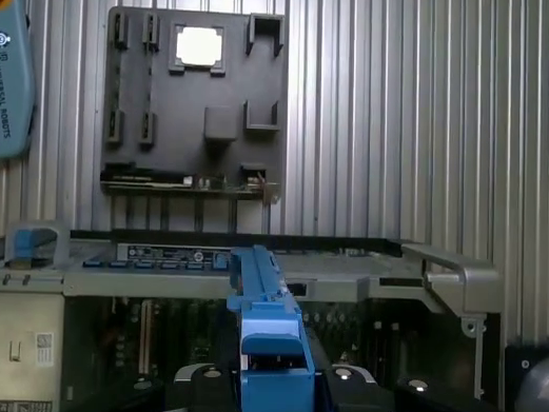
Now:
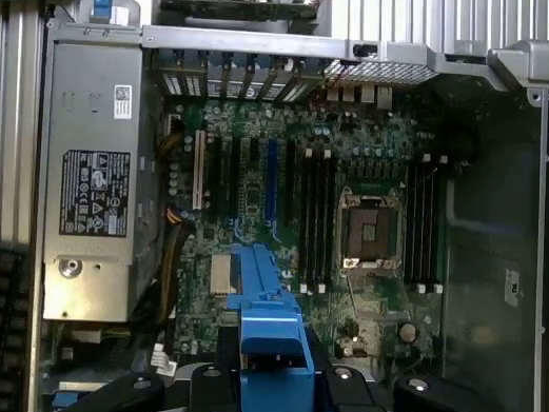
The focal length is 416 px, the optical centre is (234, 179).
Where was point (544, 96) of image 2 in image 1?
[478, 327]
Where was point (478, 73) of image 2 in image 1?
[414, 296]
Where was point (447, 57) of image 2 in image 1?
[381, 281]
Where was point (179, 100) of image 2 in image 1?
hidden
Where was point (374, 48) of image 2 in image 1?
[303, 288]
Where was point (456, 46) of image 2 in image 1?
[393, 268]
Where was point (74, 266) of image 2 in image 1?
out of view
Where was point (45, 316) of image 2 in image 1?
out of view
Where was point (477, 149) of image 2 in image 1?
[426, 328]
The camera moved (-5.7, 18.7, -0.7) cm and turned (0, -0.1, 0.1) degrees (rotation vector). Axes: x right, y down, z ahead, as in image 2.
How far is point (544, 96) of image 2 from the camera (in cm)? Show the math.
In image 1: (478, 327)
Lens distortion: small
Corrected for the turn = (478, 327) rotated by (0, 0.1, -0.1) degrees = (479, 327)
Disparity in y = 327 - 96 = 231 px
Pixels from centre = 327 - 179 = 148 px
Depth = (focal length * move down - pixels from centre * move ahead) / disparity = (416 * 18.7 - 148 * (-0.7)) / 231 = (7779.2 - (-103.6)) / 231 = 7882.8 / 231 = 34.1 cm
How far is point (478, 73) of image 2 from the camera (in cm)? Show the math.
In image 1: (414, 296)
Lens distortion: small
Corrected for the turn = (414, 296) rotated by (0, 0.1, -0.1) degrees = (415, 296)
Disparity in y = 296 - 73 = 223 px
Pixels from centre = 296 - 179 = 117 px
Depth = (focal length * move down - pixels from centre * move ahead) / disparity = (416 * 18.7 - 117 * (-0.7)) / 223 = (7779.2 - (-81.9)) / 223 = 7861.1 / 223 = 35.3 cm
